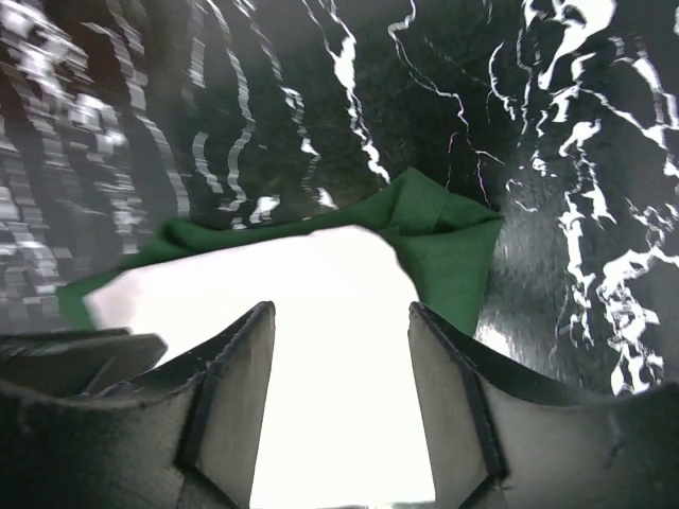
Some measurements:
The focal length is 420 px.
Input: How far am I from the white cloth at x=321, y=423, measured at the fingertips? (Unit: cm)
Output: 16.7 cm
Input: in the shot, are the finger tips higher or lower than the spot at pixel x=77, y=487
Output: higher
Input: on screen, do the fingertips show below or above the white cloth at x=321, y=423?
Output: above
